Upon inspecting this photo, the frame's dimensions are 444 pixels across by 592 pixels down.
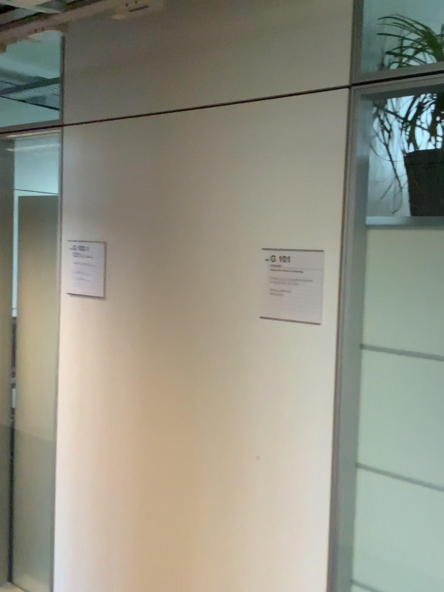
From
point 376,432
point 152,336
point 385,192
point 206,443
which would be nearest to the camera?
point 376,432

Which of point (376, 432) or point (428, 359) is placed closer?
point (428, 359)

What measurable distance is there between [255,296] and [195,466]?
0.63m

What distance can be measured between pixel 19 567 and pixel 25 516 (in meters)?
0.26

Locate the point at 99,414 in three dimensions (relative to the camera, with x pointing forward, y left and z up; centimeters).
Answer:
(235, 46, -45)

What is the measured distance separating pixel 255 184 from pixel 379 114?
457mm

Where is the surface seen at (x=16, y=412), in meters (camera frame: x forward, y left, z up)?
(2.84, 0.94, -0.53)

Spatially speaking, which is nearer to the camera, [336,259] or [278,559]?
[336,259]

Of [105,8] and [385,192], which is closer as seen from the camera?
[105,8]

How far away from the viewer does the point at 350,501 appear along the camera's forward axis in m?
1.83

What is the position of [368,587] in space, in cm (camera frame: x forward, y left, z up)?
(181, -43, -85)

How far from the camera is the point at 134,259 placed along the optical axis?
86.5 inches

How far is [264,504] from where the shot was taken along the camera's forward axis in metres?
1.89

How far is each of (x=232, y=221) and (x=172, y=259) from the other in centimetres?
28

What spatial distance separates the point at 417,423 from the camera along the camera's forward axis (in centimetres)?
170

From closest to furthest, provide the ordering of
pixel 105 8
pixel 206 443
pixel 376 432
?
pixel 105 8
pixel 376 432
pixel 206 443

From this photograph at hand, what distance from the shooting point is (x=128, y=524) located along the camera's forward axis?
2272mm

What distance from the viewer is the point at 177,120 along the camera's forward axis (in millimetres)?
2042

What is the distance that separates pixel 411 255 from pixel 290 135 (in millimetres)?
493

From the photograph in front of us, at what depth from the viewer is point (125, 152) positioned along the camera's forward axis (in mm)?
2201

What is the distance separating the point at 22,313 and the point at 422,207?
1.83 m

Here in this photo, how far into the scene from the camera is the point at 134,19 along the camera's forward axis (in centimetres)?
211

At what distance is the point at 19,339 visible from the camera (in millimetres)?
2799
